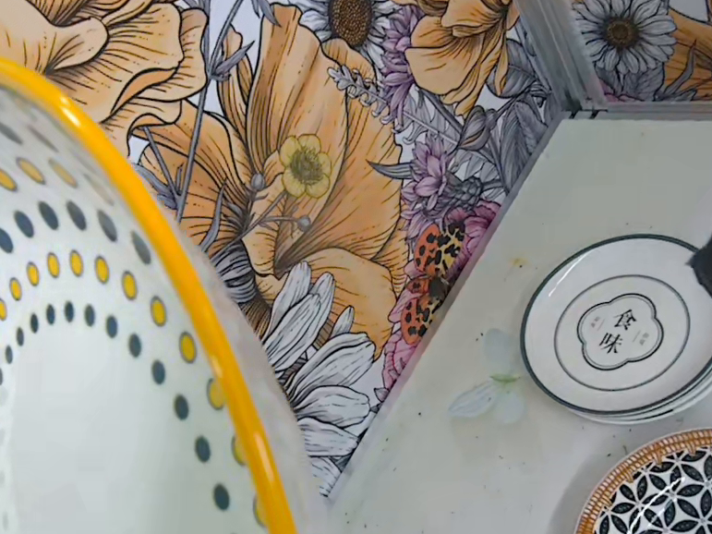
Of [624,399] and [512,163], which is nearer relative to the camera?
[624,399]

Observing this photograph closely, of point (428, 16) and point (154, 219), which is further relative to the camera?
point (428, 16)

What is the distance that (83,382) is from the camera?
15.5 cm

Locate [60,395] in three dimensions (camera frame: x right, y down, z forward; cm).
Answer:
(-7.8, 3.2, 16.0)

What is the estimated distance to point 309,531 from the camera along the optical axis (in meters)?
0.072

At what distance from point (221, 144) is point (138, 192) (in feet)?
1.652

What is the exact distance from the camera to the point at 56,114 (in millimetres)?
96

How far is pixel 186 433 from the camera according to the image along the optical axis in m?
0.135

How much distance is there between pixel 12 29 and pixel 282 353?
345 millimetres

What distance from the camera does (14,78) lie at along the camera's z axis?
0.106m

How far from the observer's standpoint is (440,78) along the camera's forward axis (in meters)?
0.724

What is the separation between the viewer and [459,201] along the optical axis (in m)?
0.776

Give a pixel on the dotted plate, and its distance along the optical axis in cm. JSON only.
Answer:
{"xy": [78, 474], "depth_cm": 15.8}

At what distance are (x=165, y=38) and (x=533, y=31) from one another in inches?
18.68

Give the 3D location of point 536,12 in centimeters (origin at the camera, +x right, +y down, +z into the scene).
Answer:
(21.6, -28.1, 78.9)

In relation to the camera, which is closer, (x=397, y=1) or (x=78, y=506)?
(x=78, y=506)

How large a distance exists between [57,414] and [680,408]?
0.498 m

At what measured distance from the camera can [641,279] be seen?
1.957ft
